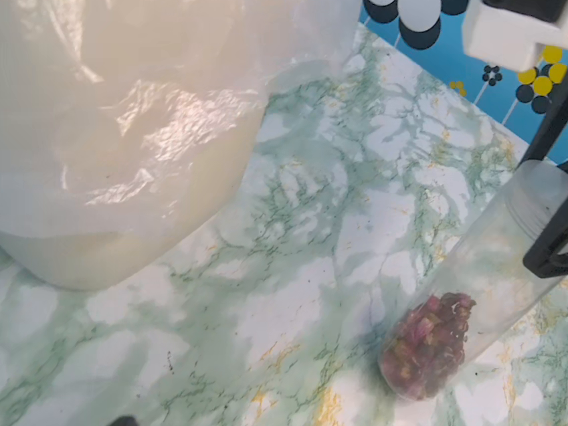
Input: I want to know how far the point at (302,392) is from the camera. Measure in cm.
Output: 32.9cm from the camera.
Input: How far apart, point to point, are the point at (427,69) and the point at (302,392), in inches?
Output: Approximately 23.5in.
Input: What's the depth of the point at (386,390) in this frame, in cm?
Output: It's about 34.3cm away.
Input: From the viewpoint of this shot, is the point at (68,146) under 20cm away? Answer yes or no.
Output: Yes.
